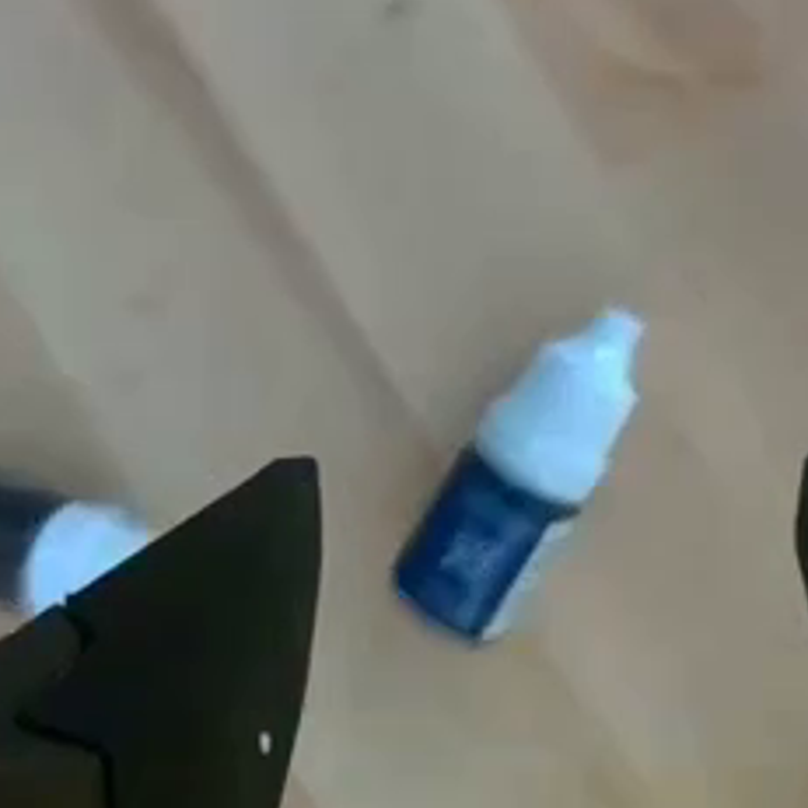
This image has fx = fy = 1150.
Prompt: A guess about which side of the white cap seen at <564, 407> the dark-capped little bottle seen at <8, 536> is on turned out correct. Which side was guessed, left or right?
Response: Left

Prompt: Going from the bottom of the image toward the top, which do you get to later: the white cap seen at <564, 407> or the dark-capped little bottle seen at <8, 536>?
Response: The white cap

Prompt: Suppose a robot labels objects in order along a horizontal pass, and the dark-capped little bottle seen at <8, 536> gets an earlier label than the white cap seen at <564, 407>. Did it start at the left or right?
Response: Left

Prompt: Suppose you tipped the photo onto its side so its top edge faced right. Which of the white cap seen at <564, 407> or the dark-capped little bottle seen at <8, 536> would sit nearer the right edge?
Response: The white cap

